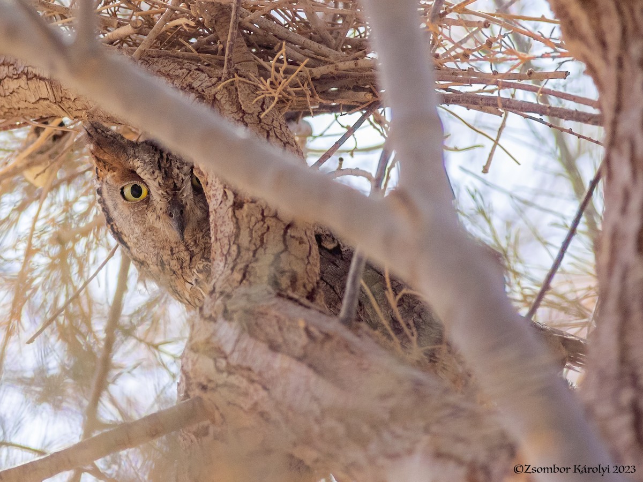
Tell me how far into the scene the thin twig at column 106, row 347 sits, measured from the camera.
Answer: Looks like 34.2 cm.
